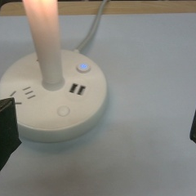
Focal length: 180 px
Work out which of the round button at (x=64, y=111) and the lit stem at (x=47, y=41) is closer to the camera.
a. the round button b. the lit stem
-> b. the lit stem
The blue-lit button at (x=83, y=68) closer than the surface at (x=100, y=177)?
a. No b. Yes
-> a. No
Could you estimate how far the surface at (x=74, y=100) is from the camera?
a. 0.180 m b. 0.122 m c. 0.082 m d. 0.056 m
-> a. 0.180 m
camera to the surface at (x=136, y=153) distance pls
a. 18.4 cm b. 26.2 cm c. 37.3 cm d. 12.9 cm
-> a. 18.4 cm
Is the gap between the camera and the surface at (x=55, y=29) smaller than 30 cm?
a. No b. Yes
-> b. Yes
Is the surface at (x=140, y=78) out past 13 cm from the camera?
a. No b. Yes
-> b. Yes
